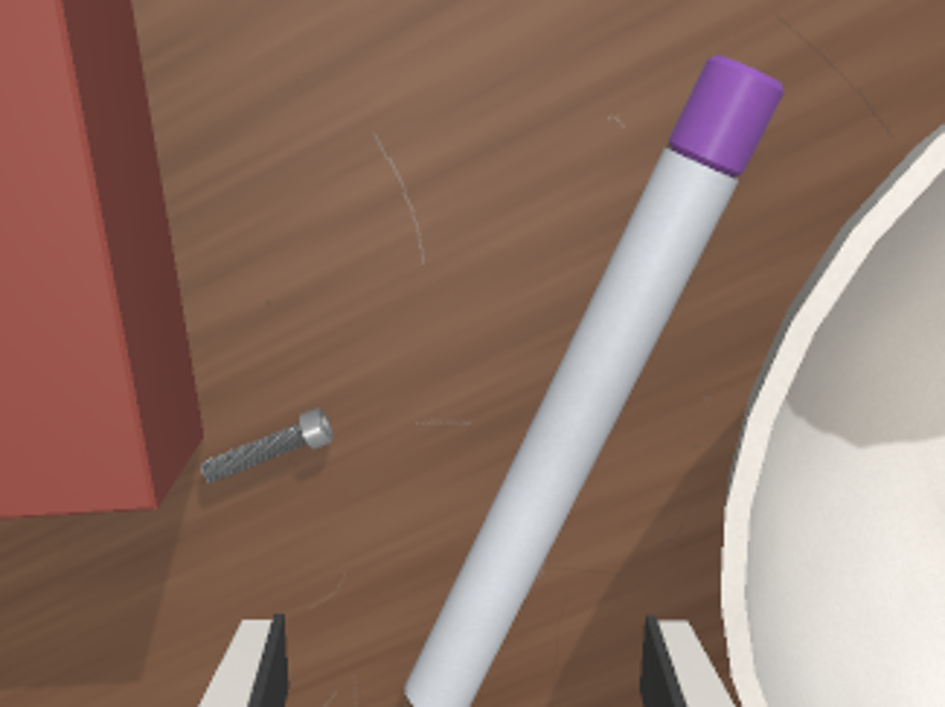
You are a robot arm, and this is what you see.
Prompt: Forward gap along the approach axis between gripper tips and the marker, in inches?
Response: About 2.0 inches

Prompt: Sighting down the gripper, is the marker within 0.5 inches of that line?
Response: No

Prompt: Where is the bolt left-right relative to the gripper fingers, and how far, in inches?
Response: Left 1.2 inches

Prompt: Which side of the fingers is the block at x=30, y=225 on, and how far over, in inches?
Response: Left 2.2 inches

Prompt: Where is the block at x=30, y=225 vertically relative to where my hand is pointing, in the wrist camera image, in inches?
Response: Up 1.7 inches

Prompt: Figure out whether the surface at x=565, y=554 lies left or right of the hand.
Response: Right

